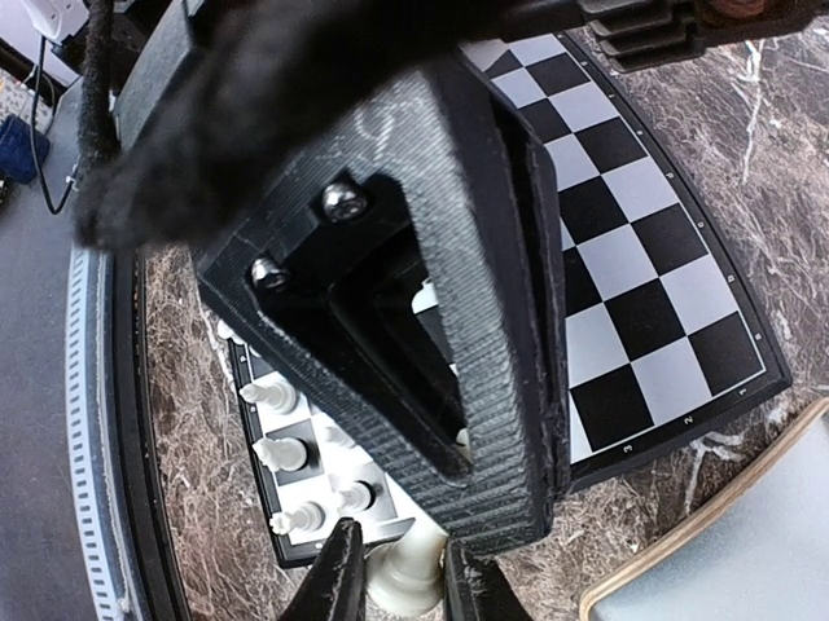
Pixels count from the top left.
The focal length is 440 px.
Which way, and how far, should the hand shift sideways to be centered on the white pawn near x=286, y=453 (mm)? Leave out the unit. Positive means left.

59

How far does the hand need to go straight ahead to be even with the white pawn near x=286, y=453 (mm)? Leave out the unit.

98

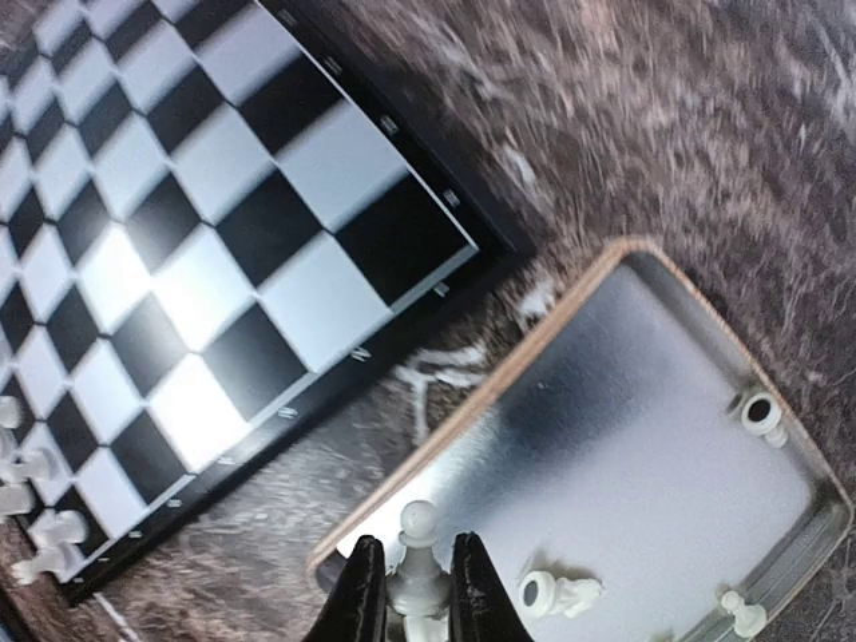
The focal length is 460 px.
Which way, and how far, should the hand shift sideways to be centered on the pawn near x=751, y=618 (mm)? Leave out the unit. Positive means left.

-142

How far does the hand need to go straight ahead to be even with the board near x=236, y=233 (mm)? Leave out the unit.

79

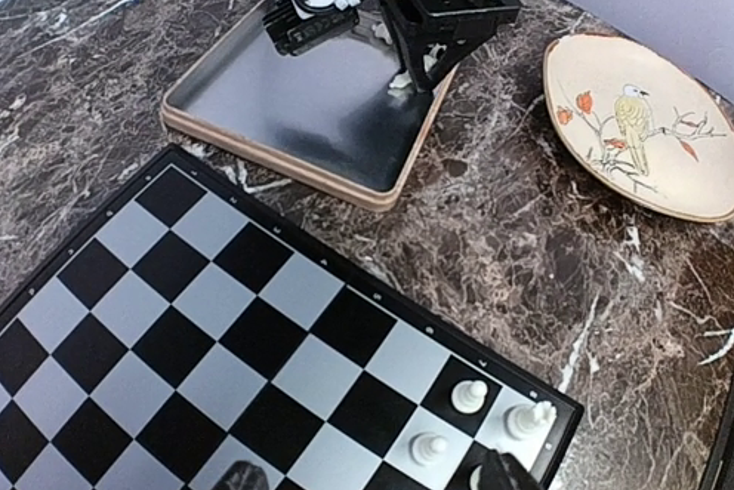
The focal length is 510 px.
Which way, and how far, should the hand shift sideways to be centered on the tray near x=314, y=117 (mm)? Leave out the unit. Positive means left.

37

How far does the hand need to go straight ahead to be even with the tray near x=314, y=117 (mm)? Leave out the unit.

275

